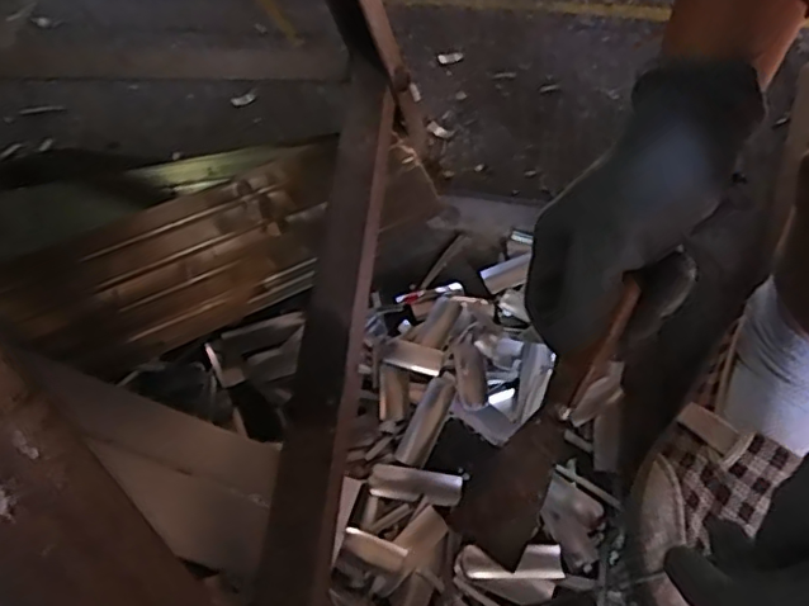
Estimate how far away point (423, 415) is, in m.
0.491
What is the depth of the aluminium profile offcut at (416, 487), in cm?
48.4
